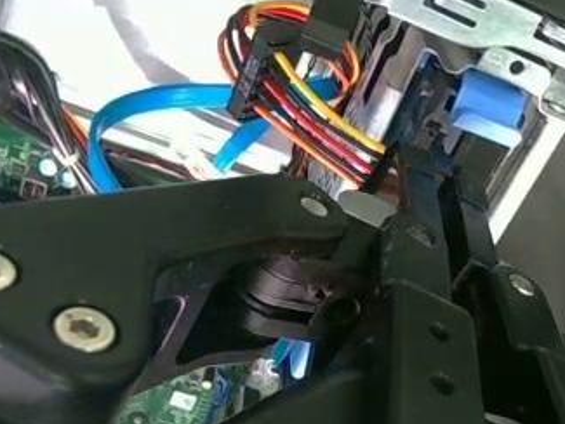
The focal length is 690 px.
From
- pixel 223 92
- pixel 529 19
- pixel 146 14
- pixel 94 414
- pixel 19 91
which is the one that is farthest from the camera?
pixel 146 14

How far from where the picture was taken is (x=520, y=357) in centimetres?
9.9

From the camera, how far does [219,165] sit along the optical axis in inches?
10.50

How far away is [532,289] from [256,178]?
55 mm

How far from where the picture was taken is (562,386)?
0.088 meters

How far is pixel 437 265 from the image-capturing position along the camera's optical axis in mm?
114

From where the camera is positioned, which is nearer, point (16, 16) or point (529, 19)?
point (529, 19)

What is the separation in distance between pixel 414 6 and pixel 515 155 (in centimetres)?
5.2

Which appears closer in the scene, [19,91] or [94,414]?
[94,414]

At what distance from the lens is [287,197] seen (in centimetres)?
11.1

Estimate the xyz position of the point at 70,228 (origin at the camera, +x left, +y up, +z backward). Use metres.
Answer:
(0.025, -0.002, -0.085)

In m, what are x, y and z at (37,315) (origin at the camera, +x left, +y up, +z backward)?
(0.024, -0.010, -0.072)

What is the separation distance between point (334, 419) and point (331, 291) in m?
0.036

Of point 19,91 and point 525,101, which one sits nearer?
point 525,101

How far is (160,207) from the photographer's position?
0.096 m

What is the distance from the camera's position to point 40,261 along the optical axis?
79 mm

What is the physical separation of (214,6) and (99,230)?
238mm

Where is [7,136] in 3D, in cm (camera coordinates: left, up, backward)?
(11.9, 3.3, -32.4)

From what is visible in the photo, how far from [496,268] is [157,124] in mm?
233

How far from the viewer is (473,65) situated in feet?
0.496

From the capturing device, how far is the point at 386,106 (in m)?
0.168

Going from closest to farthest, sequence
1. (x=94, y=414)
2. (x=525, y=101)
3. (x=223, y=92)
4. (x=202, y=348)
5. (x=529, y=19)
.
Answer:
(x=94, y=414) → (x=202, y=348) → (x=529, y=19) → (x=525, y=101) → (x=223, y=92)

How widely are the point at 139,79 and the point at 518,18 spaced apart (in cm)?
22.1
